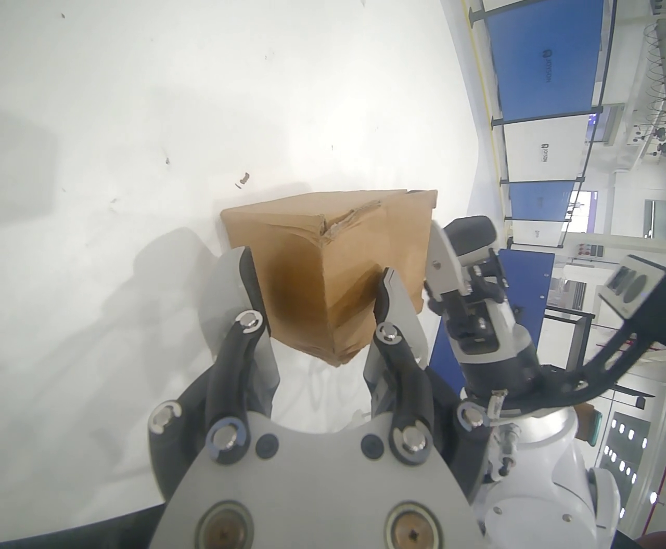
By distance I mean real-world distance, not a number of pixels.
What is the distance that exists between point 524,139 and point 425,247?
452.6cm

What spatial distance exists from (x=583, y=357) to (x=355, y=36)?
1932 mm

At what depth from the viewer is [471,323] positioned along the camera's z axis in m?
0.158

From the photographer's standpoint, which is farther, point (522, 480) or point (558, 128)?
point (558, 128)

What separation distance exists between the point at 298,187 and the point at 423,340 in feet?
0.463

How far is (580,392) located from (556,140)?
14.775 feet

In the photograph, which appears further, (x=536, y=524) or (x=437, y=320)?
(x=437, y=320)

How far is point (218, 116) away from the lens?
13.6 centimetres

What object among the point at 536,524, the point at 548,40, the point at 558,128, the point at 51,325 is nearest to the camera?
the point at 51,325

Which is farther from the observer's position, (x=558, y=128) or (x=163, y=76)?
(x=558, y=128)

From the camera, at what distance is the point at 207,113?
0.131m

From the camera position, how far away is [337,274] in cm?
10.9

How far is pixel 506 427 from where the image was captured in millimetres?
166

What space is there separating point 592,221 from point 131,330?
6.852 metres

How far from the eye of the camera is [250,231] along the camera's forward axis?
4.98 inches

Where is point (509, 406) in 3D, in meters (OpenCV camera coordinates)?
(0.132, 0.095, 0.170)

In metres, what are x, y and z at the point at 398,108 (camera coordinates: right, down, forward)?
(0.085, -0.188, 0.277)

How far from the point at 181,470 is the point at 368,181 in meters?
0.257

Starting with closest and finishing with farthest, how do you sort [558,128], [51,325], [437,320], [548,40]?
[51,325] < [437,320] < [548,40] < [558,128]

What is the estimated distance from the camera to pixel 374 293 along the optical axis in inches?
5.17

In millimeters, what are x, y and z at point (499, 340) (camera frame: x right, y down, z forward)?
(120, 45, 165)

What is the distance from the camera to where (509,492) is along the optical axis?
16.7 cm

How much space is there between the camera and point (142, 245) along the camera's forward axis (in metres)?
0.119
